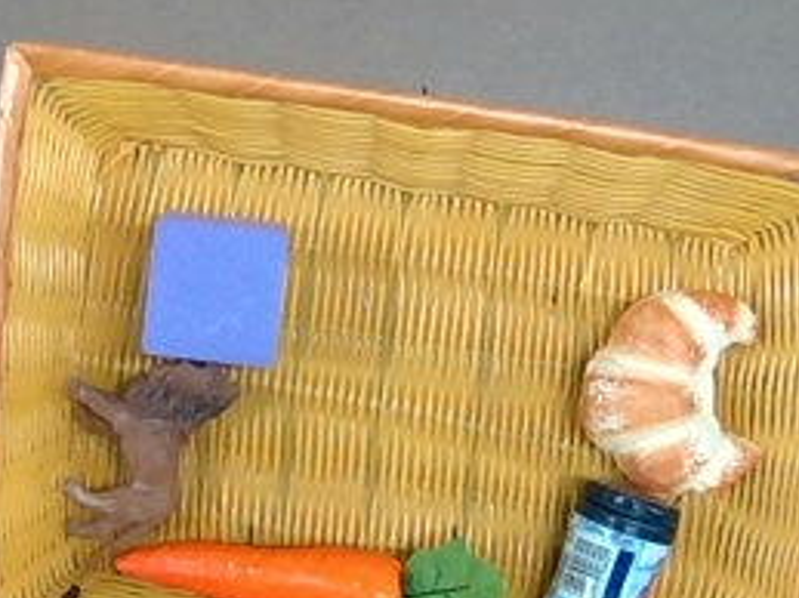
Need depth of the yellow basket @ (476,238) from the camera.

About 58.3 centimeters

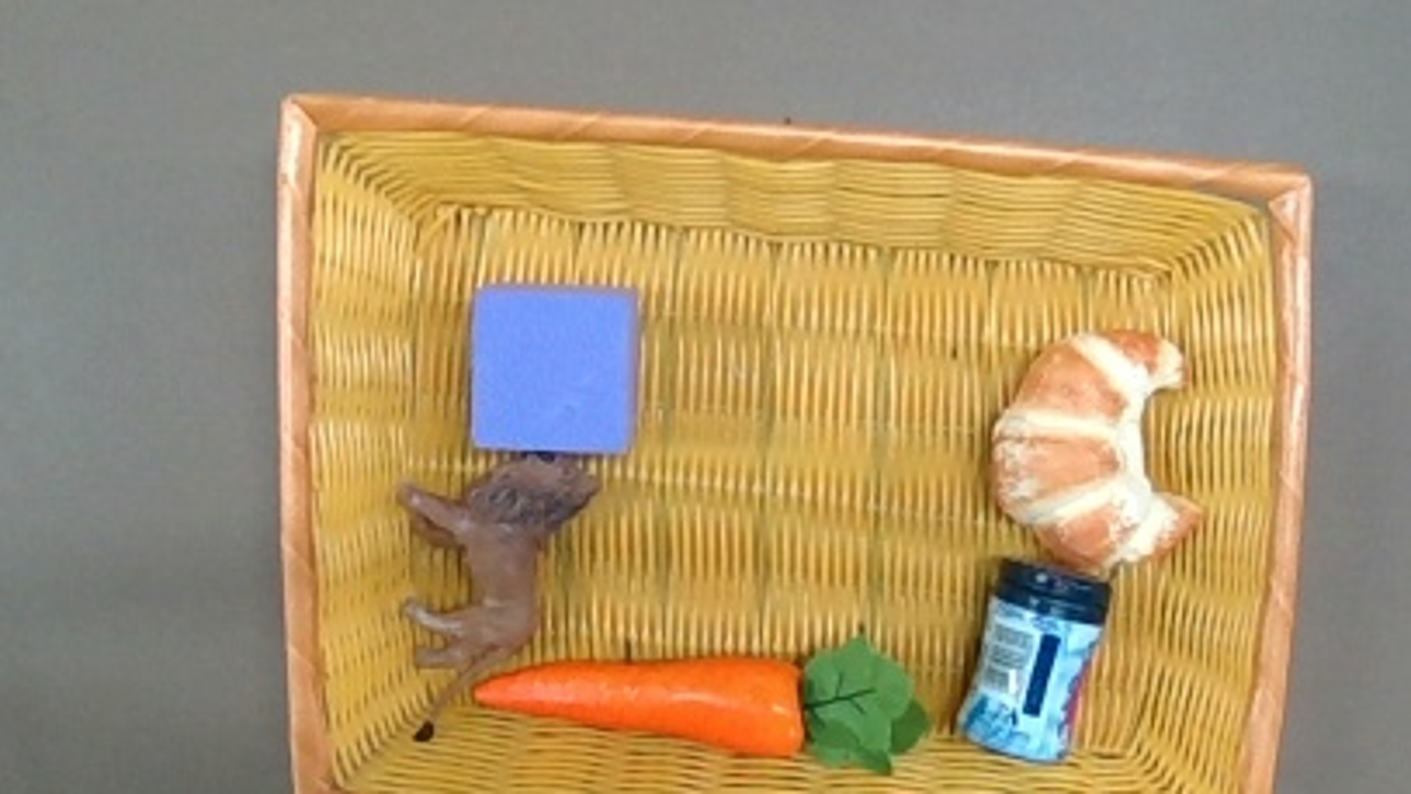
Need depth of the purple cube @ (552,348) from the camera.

About 50.8 centimeters

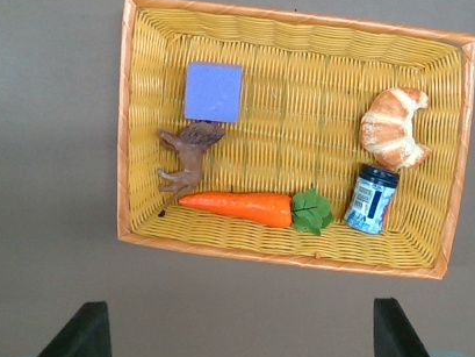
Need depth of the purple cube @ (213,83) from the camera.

About 49.5 centimeters

